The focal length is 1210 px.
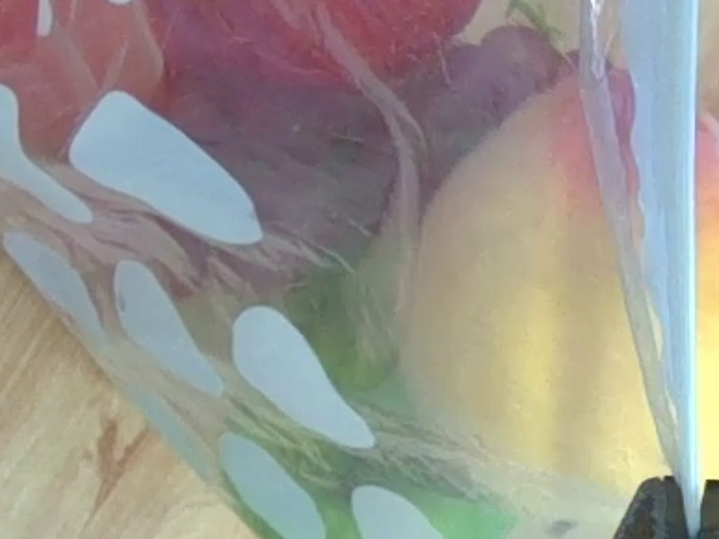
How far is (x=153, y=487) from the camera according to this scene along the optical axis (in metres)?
0.352

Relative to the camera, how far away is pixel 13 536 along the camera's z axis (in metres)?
0.334

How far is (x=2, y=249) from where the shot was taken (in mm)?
327

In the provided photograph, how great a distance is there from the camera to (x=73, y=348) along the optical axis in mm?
339

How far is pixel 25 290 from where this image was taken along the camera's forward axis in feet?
1.088
